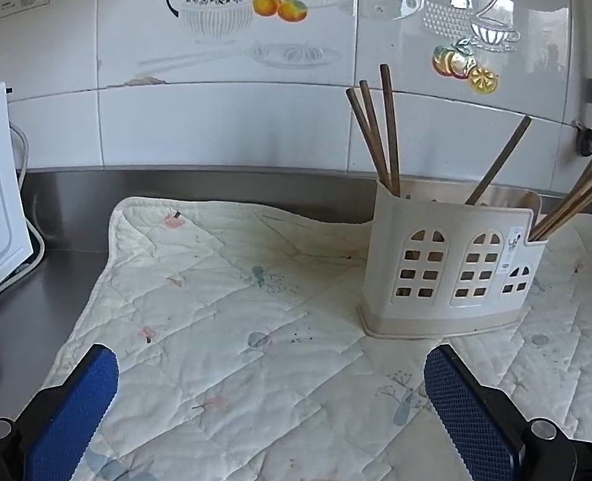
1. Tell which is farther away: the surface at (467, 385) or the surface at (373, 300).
The surface at (373, 300)
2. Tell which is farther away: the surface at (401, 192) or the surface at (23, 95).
The surface at (23, 95)
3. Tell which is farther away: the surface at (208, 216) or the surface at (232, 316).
The surface at (208, 216)
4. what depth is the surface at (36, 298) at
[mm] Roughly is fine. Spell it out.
Three hundred eighty-eight millimetres
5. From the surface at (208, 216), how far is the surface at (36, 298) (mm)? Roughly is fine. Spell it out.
Two hundred forty-six millimetres
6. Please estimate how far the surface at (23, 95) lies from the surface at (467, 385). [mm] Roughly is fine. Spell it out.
Five hundred ninety-eight millimetres
